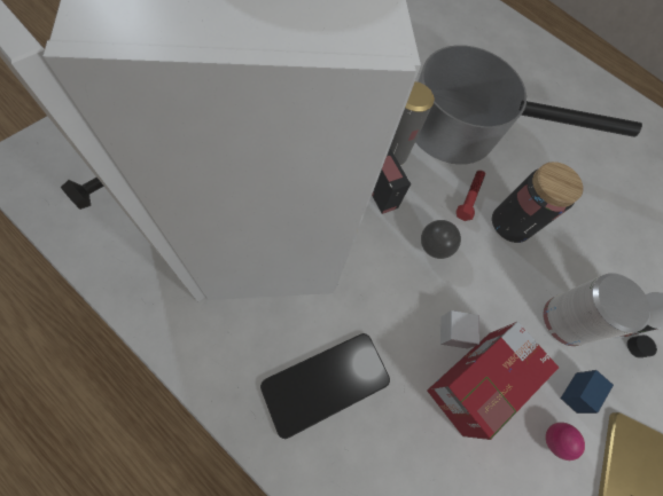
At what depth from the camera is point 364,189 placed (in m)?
0.290

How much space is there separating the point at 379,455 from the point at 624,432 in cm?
32.4

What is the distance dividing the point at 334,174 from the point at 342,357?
0.982 ft

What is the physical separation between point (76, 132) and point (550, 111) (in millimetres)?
618

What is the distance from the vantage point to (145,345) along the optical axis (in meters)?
0.489

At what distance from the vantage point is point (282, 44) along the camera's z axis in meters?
0.188

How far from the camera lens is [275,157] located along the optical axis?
0.246m

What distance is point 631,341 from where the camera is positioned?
547 millimetres

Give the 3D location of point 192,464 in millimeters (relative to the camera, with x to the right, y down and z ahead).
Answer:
(-440, 688, 1257)

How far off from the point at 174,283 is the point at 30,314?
1214 millimetres

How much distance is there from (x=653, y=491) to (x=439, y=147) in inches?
21.18

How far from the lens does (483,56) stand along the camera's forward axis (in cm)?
63.8

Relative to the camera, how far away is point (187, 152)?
236mm

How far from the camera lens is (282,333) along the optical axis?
511mm

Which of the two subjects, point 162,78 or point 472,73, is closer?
point 162,78

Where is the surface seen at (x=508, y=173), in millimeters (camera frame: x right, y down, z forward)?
(303, -127, 655)

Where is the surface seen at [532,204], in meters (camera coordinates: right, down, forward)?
(0.270, -0.058, 0.512)

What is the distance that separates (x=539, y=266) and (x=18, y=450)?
1544mm

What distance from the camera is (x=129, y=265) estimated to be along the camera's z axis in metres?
0.527
